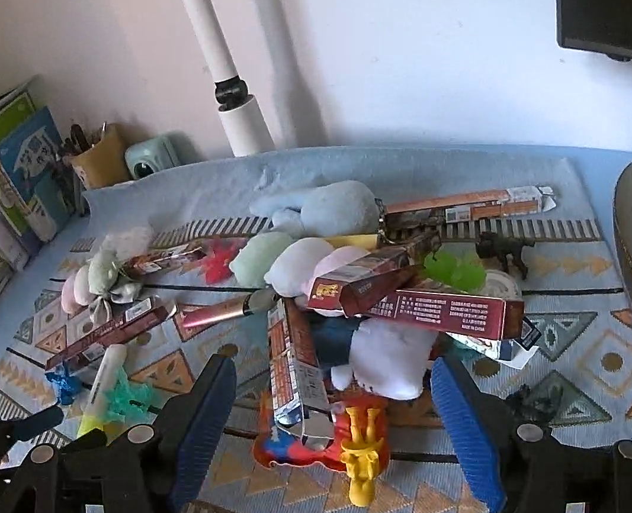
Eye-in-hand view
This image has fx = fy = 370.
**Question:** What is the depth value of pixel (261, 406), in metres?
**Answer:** 0.231 m

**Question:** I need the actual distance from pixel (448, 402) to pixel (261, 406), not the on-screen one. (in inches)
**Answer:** 6.6 in

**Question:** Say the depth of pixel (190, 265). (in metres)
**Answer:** 0.375 m

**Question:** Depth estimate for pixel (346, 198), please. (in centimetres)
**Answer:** 29.9 cm

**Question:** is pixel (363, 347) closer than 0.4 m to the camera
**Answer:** yep

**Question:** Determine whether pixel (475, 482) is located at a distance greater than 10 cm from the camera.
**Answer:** nope

